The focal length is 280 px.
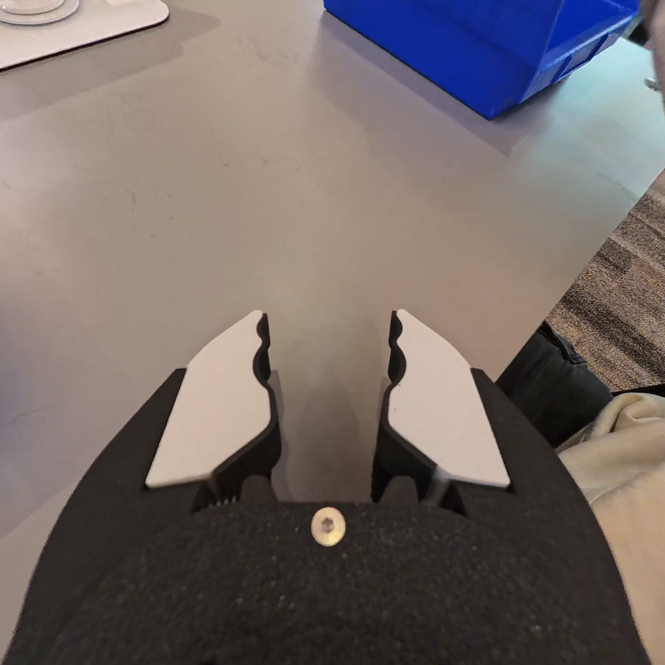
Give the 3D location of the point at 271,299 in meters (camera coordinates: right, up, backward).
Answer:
(-0.042, 0.022, -0.191)

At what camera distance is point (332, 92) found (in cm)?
28.6

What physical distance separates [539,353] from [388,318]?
11.43 inches

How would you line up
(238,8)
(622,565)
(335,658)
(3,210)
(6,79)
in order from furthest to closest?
1. (238,8)
2. (6,79)
3. (3,210)
4. (622,565)
5. (335,658)

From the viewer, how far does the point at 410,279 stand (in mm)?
207

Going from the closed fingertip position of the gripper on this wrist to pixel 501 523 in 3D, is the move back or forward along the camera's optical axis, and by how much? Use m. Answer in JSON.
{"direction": "back", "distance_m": 0.090}

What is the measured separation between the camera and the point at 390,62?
31.7 centimetres

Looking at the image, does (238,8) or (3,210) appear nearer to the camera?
(3,210)

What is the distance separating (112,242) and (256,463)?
0.210 meters

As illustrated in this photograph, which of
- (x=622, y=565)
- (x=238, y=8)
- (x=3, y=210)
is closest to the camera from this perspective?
(x=622, y=565)

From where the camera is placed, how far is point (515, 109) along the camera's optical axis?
30.2 cm

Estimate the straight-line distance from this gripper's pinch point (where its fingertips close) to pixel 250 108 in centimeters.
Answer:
24.9

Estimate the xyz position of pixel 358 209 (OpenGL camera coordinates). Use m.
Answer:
(0.021, 0.101, -0.229)

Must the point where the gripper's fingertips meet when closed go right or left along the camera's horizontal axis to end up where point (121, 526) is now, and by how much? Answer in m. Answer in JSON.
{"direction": "left", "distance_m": 0.038}

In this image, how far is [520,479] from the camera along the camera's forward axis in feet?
0.197

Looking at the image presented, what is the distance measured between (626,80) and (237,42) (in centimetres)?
47.1

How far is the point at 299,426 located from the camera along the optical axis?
161 millimetres

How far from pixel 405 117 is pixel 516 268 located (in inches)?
7.48

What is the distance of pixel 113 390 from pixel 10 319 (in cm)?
8.2

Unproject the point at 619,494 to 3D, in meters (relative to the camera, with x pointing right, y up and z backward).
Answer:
(0.202, -0.115, -0.197)

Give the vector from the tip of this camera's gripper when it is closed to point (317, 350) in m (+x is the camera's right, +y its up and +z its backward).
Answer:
(-0.009, -0.021, -0.036)

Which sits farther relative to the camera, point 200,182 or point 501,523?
point 200,182

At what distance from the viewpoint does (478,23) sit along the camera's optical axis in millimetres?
245

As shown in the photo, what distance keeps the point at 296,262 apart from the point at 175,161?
141mm

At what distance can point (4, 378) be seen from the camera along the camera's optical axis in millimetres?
157

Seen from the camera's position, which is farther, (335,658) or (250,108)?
(250,108)

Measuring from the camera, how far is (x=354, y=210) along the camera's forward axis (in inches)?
8.96
